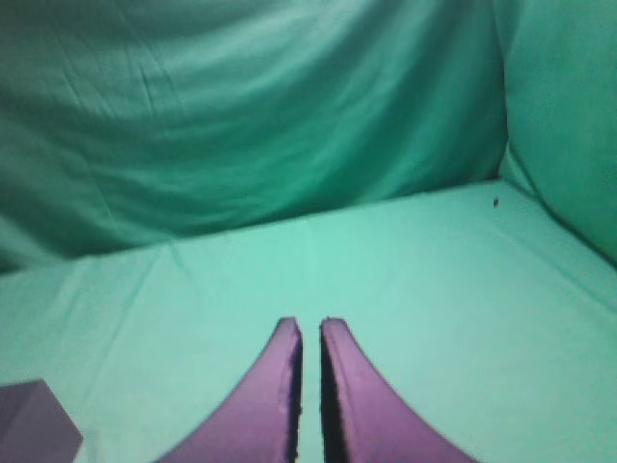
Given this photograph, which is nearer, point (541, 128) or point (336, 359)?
point (336, 359)

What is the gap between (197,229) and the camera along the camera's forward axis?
0.793 metres

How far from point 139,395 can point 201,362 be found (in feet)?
0.213

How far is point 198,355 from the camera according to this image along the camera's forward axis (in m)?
0.497

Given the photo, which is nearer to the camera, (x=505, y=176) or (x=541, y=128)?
(x=541, y=128)

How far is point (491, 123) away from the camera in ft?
2.295

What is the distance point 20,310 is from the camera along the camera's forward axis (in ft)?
2.222

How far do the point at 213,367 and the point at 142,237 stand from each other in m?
0.392

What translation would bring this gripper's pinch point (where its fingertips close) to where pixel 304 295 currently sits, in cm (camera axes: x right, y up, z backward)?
(-0.6, -7.0, -43.0)

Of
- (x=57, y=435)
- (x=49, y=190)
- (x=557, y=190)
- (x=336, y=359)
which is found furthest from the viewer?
(x=49, y=190)

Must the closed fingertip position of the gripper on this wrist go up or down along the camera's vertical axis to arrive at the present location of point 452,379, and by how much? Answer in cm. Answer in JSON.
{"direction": "down", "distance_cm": 11.4}

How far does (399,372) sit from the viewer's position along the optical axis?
419 mm

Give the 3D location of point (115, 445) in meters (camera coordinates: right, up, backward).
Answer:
(-0.170, -0.201, -0.415)

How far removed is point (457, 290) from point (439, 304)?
2.8 cm

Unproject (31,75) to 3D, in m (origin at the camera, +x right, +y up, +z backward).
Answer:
(-0.398, 0.197, -0.680)

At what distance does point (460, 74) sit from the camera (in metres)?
0.671

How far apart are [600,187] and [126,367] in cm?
52.5

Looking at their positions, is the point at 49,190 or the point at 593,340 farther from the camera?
the point at 49,190

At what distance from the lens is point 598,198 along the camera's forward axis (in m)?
0.491

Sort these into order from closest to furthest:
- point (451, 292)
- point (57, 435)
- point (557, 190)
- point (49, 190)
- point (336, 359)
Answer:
point (336, 359), point (57, 435), point (451, 292), point (557, 190), point (49, 190)

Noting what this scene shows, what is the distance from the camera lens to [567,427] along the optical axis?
341 millimetres

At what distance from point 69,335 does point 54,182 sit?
0.284 metres

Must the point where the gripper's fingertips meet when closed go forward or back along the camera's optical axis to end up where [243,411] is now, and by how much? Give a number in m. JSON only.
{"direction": "back", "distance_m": 0.046}

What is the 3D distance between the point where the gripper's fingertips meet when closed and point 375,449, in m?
0.057

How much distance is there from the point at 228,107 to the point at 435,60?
11.94 inches

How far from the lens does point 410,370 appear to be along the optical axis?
41.7cm

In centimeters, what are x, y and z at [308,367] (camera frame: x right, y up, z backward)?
(-0.3, -14.5, -44.8)
